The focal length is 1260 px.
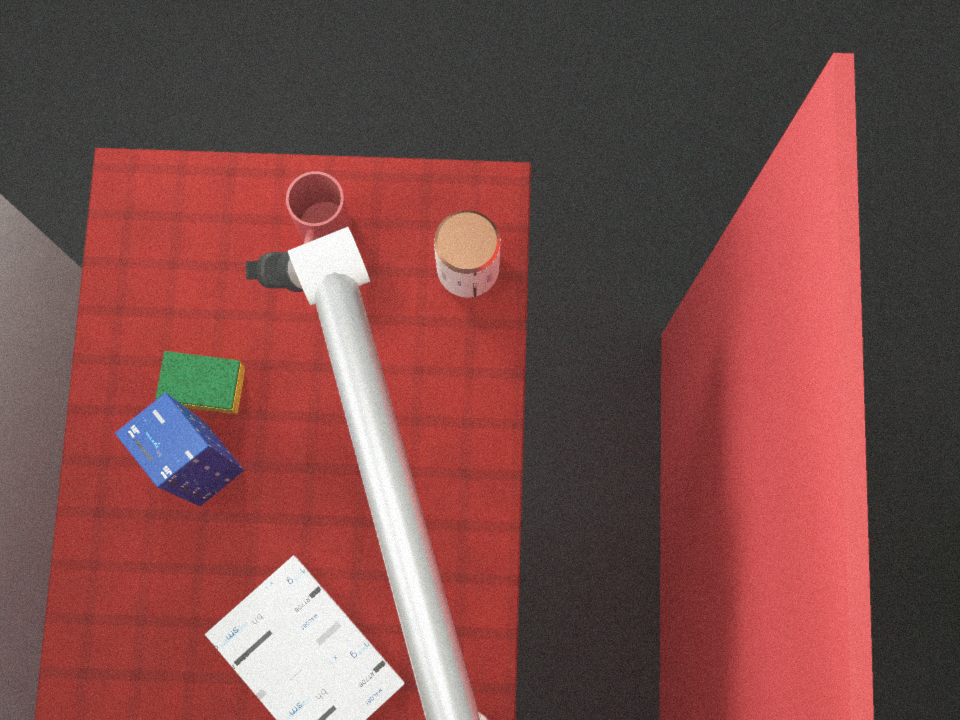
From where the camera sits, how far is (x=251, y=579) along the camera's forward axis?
1.43 m

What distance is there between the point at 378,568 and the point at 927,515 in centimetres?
132.7

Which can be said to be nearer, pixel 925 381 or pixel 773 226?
pixel 773 226

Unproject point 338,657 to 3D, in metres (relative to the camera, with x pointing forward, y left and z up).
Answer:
(1.395, 0.157, -0.330)

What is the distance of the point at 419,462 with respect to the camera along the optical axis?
1.46m

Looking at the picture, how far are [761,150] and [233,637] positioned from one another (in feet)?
5.14

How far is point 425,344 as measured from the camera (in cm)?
148.8

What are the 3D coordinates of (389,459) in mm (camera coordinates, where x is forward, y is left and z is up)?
(1099, 79, -87)

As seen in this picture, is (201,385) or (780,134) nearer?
(201,385)

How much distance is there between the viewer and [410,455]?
1460 mm

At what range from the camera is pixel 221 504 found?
1448 millimetres

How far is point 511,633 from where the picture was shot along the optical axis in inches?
55.79

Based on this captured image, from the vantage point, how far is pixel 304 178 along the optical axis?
56.44 inches

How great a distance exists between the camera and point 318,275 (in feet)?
3.81

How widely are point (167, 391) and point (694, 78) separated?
148.5cm

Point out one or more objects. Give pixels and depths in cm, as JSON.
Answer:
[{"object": "sponge", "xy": [202, 381], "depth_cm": 143.9}, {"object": "box", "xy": [179, 451], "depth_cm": 126.2}]

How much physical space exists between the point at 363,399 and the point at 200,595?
44.0cm

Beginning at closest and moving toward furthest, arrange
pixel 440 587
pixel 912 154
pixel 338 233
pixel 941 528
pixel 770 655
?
pixel 440 587 → pixel 338 233 → pixel 770 655 → pixel 941 528 → pixel 912 154
